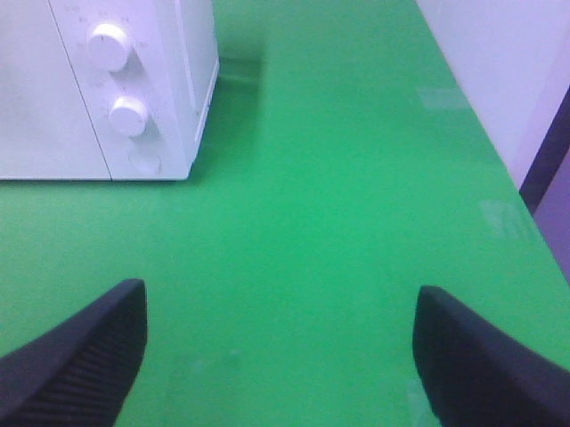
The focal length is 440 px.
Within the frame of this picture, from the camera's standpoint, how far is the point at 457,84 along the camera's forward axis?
70.9cm

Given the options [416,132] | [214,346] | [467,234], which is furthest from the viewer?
[416,132]

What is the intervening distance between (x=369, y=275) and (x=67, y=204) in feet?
1.153

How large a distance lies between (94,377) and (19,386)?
0.076ft

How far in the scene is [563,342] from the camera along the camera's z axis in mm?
402

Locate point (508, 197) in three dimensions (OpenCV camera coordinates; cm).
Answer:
(26.4, 0.1, 53.2)

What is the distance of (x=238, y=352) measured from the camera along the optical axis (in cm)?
39.4

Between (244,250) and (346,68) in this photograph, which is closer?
(244,250)

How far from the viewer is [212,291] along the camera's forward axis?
438 mm

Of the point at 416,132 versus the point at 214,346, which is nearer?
the point at 214,346

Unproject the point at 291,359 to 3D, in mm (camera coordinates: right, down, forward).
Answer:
(6, 142, 390)

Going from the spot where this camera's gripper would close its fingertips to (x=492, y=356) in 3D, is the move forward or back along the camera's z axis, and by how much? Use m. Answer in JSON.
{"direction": "back", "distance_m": 0.037}

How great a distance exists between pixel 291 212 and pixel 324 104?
0.223m

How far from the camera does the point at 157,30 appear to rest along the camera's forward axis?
0.409m

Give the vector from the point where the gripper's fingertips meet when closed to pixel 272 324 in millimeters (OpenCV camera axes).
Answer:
(-12, 87, 293)

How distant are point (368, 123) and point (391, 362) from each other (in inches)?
13.78

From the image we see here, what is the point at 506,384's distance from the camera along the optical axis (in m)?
0.078

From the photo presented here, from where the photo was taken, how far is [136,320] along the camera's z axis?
0.357ft

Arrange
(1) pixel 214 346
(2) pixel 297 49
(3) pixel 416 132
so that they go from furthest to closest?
(2) pixel 297 49 → (3) pixel 416 132 → (1) pixel 214 346

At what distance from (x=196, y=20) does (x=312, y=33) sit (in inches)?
12.72

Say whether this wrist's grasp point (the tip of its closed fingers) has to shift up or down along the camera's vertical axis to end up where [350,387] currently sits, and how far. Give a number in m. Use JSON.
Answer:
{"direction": "down", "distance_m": 0.128}

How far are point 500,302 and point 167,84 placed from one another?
0.388m

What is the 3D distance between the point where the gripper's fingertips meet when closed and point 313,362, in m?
0.291

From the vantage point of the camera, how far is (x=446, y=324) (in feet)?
0.329

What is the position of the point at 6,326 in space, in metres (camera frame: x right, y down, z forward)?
(-0.255, 0.119, 0.412)

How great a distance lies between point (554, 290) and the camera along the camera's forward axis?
44.1 centimetres

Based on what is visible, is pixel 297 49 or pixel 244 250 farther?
pixel 297 49
